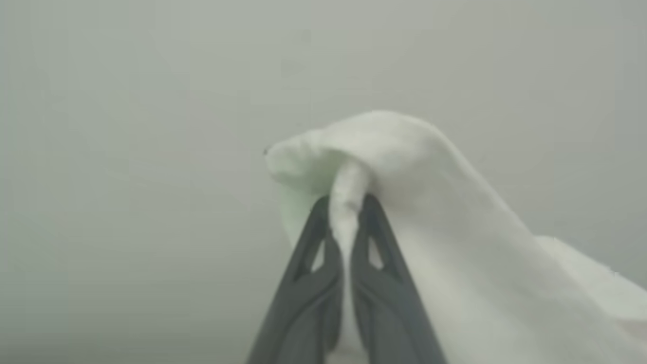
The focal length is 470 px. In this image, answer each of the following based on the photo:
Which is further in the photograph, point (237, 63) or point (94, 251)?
point (94, 251)

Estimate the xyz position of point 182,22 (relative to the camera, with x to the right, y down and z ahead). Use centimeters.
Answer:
(-13.8, -15.9, 47.2)

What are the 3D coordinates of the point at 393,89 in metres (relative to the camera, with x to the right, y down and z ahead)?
(0.076, -0.101, 0.501)

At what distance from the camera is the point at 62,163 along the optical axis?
0.529 metres

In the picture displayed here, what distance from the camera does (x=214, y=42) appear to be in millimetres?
480

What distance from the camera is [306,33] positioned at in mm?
478

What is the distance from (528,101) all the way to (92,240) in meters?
0.528

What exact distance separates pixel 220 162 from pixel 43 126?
18.4 centimetres

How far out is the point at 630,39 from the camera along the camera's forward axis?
0.486m

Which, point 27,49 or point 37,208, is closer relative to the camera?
point 27,49

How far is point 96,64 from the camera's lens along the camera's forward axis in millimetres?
487

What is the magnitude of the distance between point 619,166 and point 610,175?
1.6cm

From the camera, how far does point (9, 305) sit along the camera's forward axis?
1.970 feet

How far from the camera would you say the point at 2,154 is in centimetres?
52.4

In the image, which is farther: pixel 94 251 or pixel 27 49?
pixel 94 251

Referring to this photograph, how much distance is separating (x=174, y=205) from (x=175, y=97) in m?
0.126

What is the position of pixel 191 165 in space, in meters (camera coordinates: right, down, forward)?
(-0.145, -0.019, 0.531)

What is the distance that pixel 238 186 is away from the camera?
54.2 cm

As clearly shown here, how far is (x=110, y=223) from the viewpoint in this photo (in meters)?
0.557

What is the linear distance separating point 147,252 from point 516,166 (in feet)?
1.480

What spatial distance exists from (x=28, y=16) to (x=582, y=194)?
0.640m
